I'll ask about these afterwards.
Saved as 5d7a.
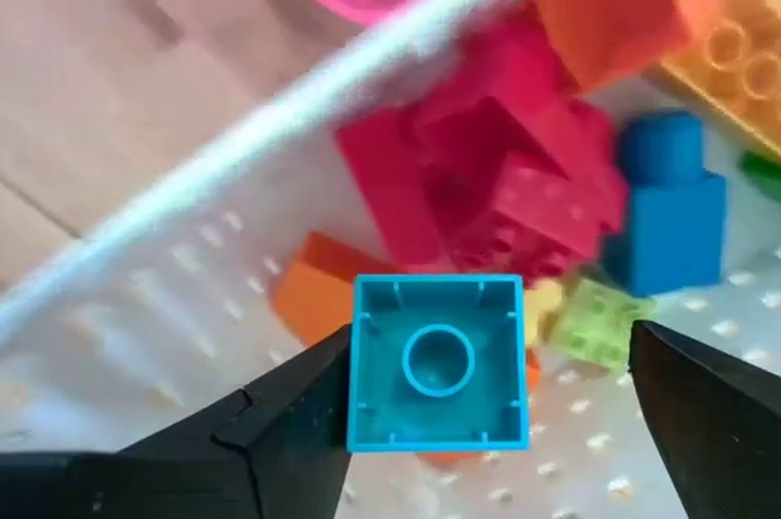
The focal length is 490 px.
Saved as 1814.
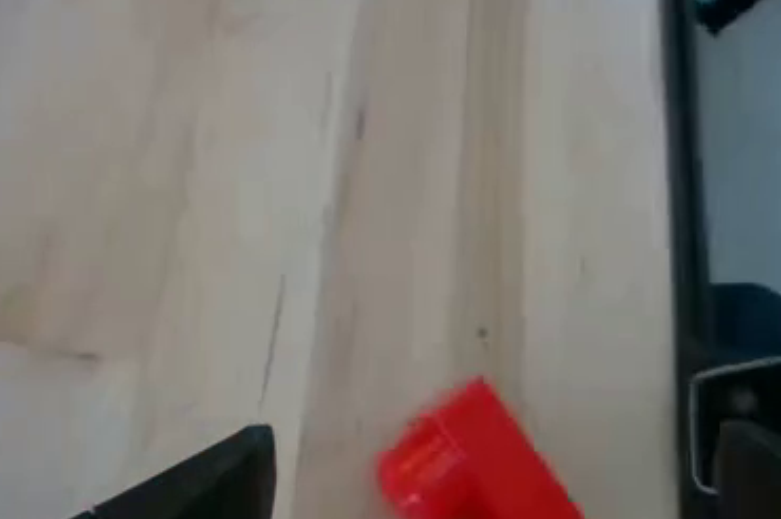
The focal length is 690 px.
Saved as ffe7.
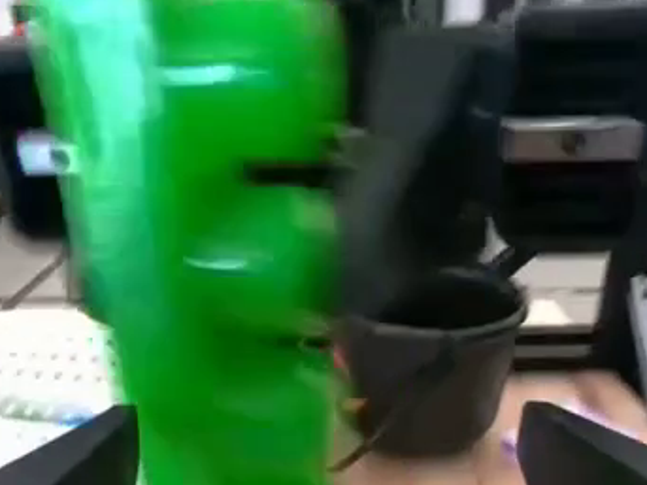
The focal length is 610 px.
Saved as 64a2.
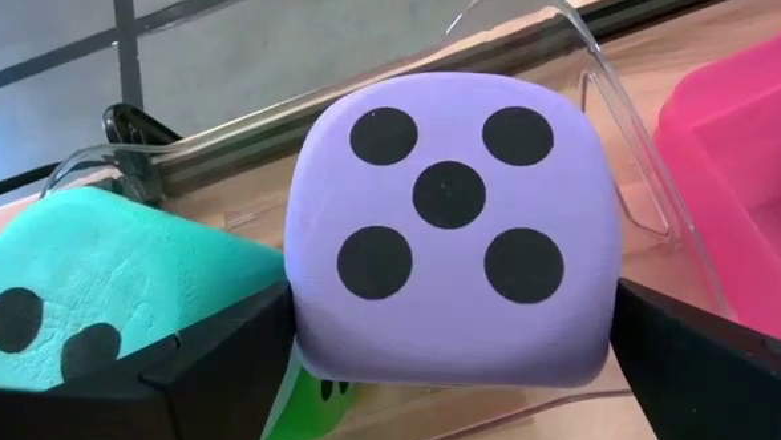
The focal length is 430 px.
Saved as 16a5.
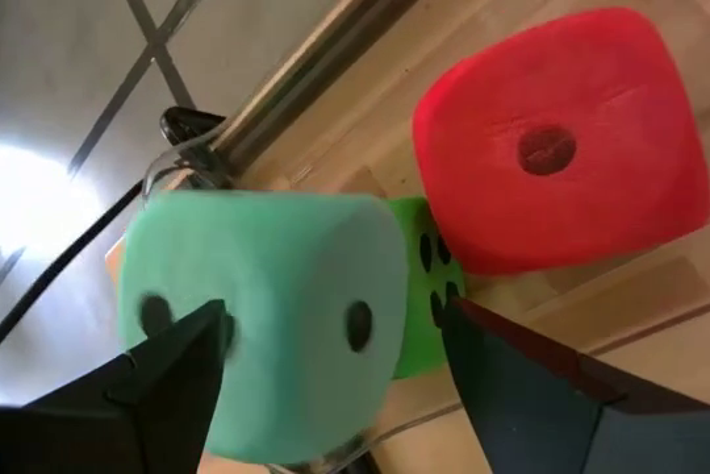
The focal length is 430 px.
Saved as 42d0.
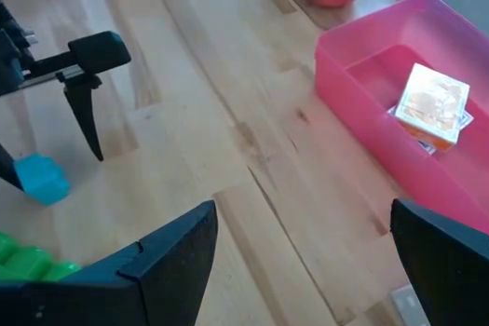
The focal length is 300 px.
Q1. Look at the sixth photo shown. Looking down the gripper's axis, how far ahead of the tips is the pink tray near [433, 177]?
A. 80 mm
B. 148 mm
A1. B. 148 mm

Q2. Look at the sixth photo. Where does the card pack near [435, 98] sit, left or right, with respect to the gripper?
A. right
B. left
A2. A. right

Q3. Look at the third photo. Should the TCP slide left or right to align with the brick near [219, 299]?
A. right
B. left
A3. B. left

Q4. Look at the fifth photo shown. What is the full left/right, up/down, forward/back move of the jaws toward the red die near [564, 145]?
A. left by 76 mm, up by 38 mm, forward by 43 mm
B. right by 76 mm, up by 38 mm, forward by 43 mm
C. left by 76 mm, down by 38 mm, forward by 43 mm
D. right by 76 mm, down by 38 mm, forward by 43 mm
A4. B. right by 76 mm, up by 38 mm, forward by 43 mm

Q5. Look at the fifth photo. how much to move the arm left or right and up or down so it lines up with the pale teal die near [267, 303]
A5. left by 18 mm, up by 2 mm

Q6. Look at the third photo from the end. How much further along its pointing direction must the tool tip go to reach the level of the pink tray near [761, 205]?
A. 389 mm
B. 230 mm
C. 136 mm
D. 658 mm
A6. C. 136 mm

